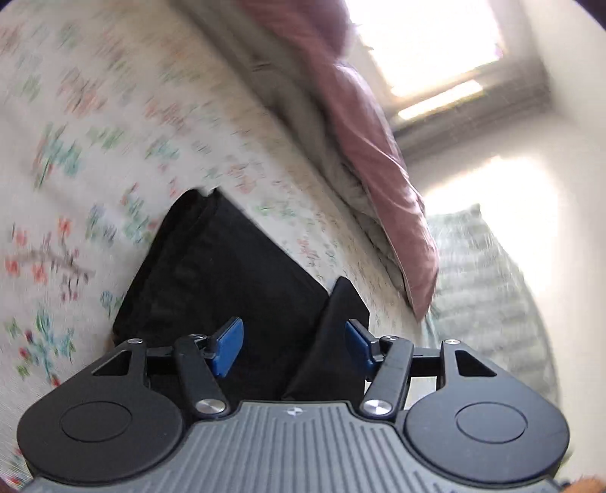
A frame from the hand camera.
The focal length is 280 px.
Query: Between the floral bedsheet seen at (95, 152) and pixel (481, 93), how far is it?
[A] 104.9 inches
[B] 197.3 inches
Result: A
Query: Hey, which is nearer the camera, pixel (519, 251) or the pink duvet seen at (371, 152)?
[A] the pink duvet seen at (371, 152)
[B] pixel (519, 251)
Result: A
Query: Identify the one closer to the camera: the pale green knit cushion seen at (481, 281) or the floral bedsheet seen at (95, 152).
[A] the floral bedsheet
[B] the pale green knit cushion
Result: A
